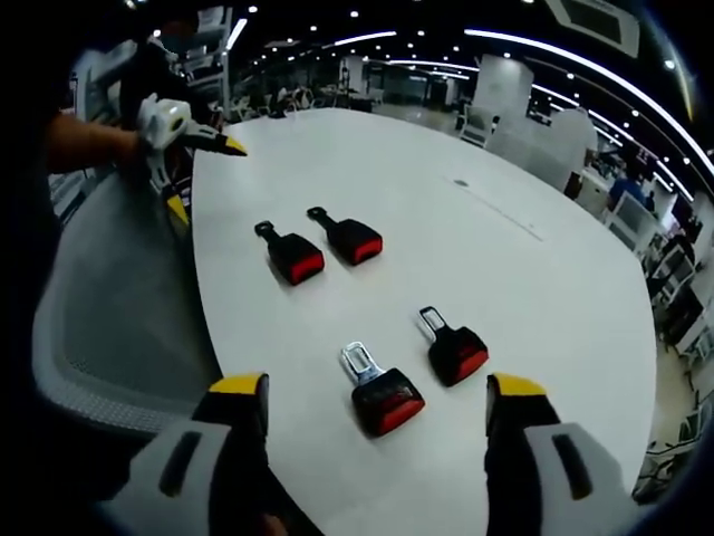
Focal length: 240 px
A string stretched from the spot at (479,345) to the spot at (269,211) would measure 15.1 in.
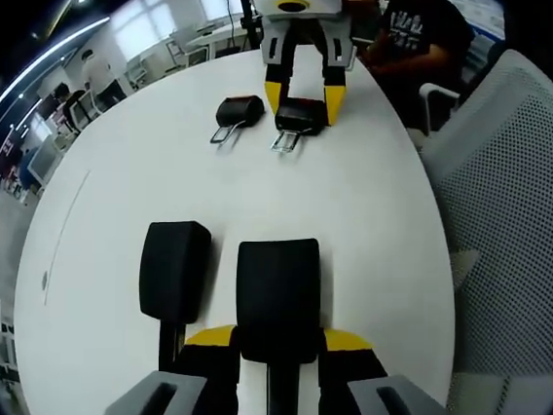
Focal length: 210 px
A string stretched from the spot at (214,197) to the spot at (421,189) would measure 7.4 in.
